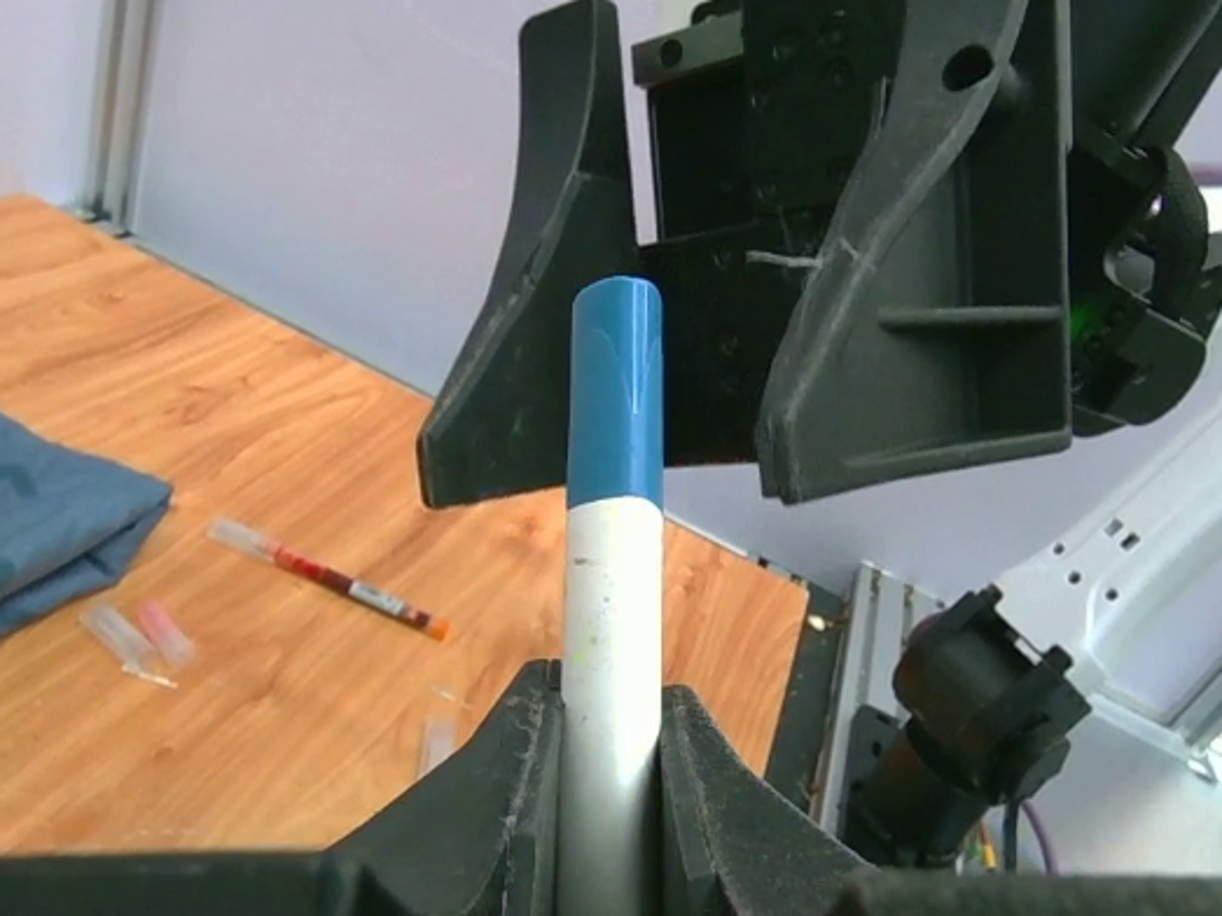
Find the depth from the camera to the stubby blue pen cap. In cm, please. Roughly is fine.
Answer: 13cm.
